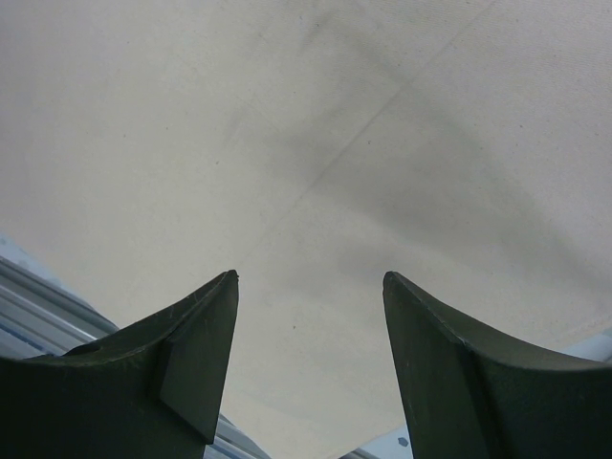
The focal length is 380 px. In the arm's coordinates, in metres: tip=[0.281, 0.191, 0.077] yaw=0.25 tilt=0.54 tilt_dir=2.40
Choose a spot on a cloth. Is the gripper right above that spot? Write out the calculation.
Cloth: pixel (316, 147)
Where the gripper would land: (348, 220)
Gap right in the picture ≈ -0.018 m
Gap up in the picture ≈ 0.039 m
Picture right, in the arm's axes = (cos(yaw), sin(yaw)) = (cos(0.25), sin(0.25)) = (0.969, 0.247)
Picture up, in the arm's axes = (-sin(yaw), cos(yaw)) = (-0.247, 0.969)
Move = gap right × picture right + gap up × picture up = -0.018 × (0.969, 0.247) + 0.039 × (-0.247, 0.969) = (-0.027, 0.033) m
New position = tip + move = (0.281, 0.191) + (-0.027, 0.033) = (0.254, 0.224) m
Distance to move = √((-0.027)² + 0.033²) = 0.043 m
Lined up (within 0.02 m)? 0.043 ≥ 0.02, so no
